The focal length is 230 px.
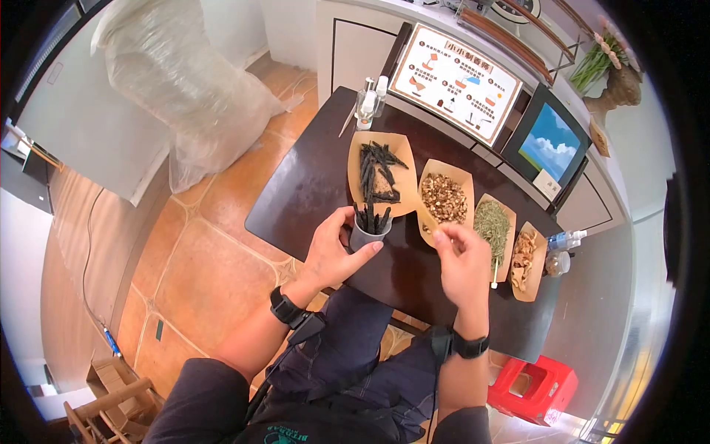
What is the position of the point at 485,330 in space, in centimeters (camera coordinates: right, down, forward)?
(19.4, 13.0, 22.8)

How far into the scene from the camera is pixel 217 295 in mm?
941

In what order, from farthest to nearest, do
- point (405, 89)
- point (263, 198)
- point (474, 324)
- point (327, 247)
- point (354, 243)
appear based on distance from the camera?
1. point (405, 89)
2. point (263, 198)
3. point (354, 243)
4. point (327, 247)
5. point (474, 324)

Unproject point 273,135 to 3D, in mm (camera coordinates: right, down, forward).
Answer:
(-322, -486, 1055)

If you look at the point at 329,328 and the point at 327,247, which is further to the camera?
the point at 329,328

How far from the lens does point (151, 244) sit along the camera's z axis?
92.5 cm

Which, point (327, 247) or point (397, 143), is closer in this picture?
point (327, 247)

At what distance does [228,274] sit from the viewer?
0.968 m

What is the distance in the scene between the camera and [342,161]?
1.372ft

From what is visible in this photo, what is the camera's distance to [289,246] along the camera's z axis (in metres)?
0.387

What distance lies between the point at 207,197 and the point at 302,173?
836 millimetres

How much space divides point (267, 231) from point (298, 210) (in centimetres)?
6.6

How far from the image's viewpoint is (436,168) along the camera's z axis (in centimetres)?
40.0

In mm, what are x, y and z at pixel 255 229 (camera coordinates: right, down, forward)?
(-146, -1, 389)

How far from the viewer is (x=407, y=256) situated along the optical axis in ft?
1.552

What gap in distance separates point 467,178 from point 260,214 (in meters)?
0.405

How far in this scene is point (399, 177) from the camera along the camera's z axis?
40.0 cm

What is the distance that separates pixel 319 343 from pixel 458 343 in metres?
0.271

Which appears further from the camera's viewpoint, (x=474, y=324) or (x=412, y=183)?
(x=412, y=183)

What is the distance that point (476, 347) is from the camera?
0.230 metres

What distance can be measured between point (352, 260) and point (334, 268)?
0.027 metres

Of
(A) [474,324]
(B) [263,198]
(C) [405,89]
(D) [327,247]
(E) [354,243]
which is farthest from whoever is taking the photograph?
(C) [405,89]

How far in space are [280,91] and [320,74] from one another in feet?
2.079
